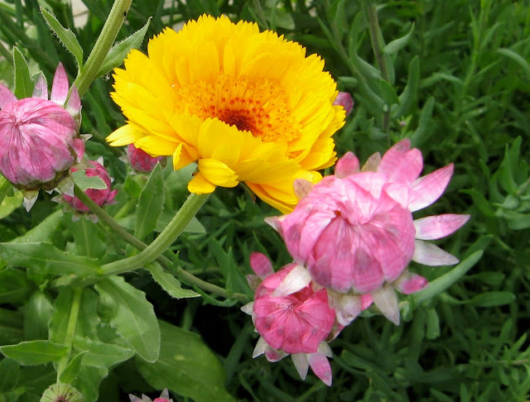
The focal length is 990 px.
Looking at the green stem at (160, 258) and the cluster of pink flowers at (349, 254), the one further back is the green stem.
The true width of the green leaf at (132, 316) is 1.4 centimeters.
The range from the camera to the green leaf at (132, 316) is 30.5 centimeters.
